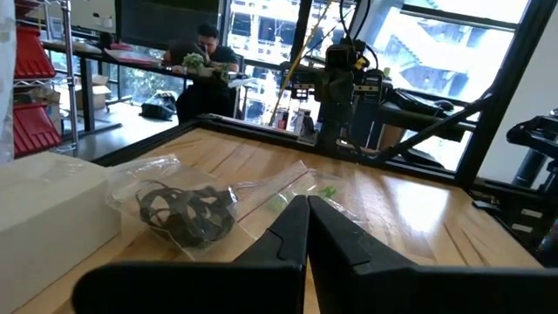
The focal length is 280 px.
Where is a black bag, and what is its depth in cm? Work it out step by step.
Location: (159, 105)
Opposite edges: (158, 92), (158, 119)
Size in pixels = 119 - 92 = 27 px
Physical size ≈ 36.2 cm
Depth = focal length · physical size / size in pixels = 280 · 36.2 / 27 = 375.4 cm
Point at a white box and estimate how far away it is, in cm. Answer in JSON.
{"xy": [58, 222], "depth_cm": 25.1}
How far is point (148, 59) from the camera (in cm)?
257.9
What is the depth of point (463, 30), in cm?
257.6
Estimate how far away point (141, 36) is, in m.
2.824
